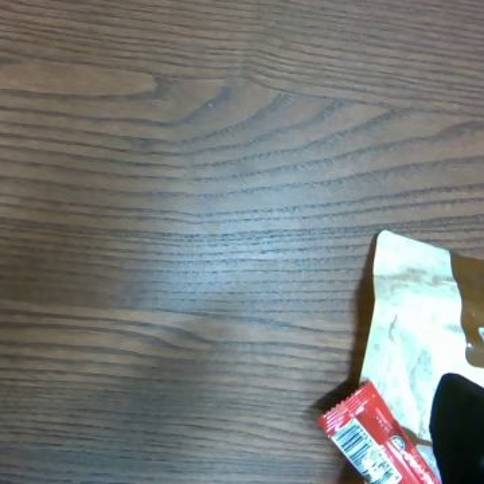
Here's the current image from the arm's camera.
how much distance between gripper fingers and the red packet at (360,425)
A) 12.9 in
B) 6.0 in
B
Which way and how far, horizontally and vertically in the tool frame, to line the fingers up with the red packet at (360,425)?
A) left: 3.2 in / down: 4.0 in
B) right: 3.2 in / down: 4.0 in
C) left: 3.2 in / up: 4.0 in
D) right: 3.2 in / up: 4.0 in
B
